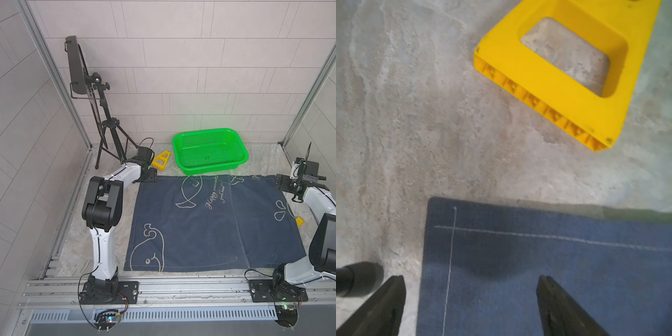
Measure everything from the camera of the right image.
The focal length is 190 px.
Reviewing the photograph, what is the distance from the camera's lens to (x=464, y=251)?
11.5 centimetres

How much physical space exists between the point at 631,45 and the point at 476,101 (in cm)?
9.2

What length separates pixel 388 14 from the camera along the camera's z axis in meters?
0.113

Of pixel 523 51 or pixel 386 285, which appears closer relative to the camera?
pixel 386 285

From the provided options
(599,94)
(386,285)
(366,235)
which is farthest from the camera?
(599,94)

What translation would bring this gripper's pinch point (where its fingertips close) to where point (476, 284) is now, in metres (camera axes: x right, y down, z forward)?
(-0.003, 0.016, 0.023)

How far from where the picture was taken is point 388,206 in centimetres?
10.8

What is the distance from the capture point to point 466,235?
0.115 metres

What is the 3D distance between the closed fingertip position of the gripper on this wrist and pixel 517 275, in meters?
0.037

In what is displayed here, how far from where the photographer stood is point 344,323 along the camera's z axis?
5.5 cm

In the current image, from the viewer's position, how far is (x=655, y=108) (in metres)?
0.136

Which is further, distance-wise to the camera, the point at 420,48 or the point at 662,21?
the point at 662,21

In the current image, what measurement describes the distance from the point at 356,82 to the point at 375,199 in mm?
72

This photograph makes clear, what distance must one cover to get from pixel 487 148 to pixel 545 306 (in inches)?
3.31

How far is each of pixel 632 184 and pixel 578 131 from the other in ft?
0.158

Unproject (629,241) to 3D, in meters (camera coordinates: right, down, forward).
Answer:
(0.077, 0.043, 0.130)

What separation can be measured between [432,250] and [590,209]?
0.336ft

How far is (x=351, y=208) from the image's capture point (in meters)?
0.105

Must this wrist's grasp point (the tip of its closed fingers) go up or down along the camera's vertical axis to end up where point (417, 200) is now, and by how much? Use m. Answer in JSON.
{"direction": "up", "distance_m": 0.033}

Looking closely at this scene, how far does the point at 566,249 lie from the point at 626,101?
0.288 ft

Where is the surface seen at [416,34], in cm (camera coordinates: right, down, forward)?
(-5.7, -8.0, 11.5)

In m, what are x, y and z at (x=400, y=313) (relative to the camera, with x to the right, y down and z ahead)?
(-0.053, 0.069, 0.087)

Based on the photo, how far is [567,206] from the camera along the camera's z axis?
12.6 centimetres

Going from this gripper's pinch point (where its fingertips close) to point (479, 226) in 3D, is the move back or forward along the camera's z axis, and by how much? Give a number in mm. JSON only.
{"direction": "forward", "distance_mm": 24}

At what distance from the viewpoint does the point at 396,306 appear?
0.082 meters

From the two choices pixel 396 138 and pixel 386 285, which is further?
pixel 396 138

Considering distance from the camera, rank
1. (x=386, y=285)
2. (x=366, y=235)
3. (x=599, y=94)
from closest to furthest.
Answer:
1. (x=386, y=285)
2. (x=366, y=235)
3. (x=599, y=94)
